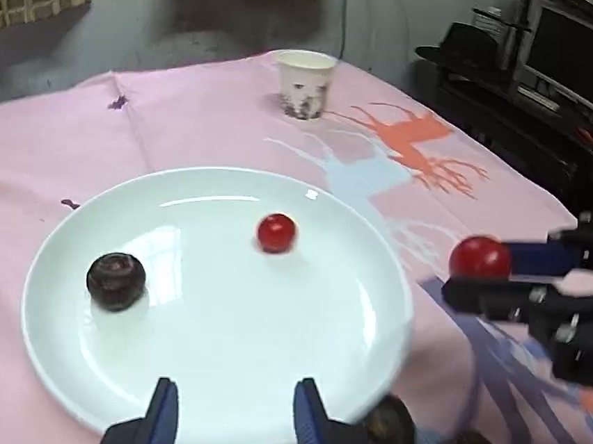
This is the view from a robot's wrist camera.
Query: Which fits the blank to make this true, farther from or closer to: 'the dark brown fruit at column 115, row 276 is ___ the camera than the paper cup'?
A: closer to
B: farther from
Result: A
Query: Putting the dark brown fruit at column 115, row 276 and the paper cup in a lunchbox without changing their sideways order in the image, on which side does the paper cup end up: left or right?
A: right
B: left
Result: A
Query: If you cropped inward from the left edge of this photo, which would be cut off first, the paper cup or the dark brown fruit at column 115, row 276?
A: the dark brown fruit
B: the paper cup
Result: A
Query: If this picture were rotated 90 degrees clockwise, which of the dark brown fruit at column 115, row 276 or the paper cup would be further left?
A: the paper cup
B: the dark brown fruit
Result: B
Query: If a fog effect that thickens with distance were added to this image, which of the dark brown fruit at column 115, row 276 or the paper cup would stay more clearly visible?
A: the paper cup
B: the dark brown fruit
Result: B
